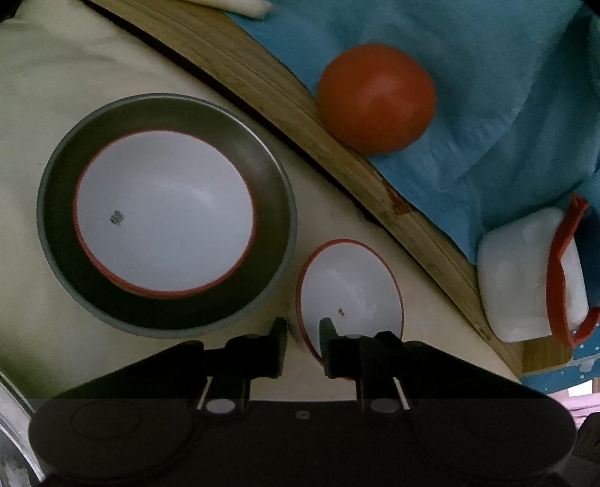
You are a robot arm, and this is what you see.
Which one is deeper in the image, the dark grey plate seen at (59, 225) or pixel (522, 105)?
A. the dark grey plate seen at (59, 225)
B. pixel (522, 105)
B.
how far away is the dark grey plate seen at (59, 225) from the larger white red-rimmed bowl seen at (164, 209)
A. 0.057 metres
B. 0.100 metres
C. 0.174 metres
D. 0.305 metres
A.
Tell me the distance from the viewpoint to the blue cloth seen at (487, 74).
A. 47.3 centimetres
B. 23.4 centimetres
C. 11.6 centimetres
C.
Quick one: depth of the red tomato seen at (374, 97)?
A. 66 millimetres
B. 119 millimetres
B.
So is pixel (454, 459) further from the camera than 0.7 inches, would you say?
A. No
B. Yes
B.
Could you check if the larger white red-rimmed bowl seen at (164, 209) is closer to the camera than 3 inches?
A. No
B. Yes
A.
